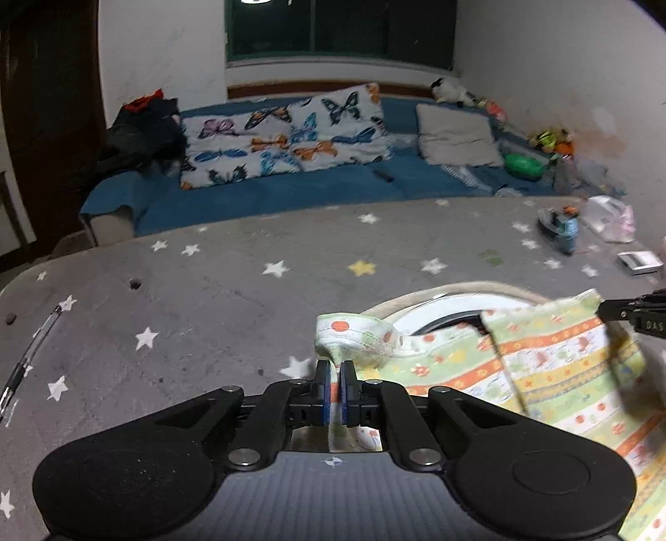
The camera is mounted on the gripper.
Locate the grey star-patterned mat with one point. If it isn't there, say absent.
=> column 233, row 287
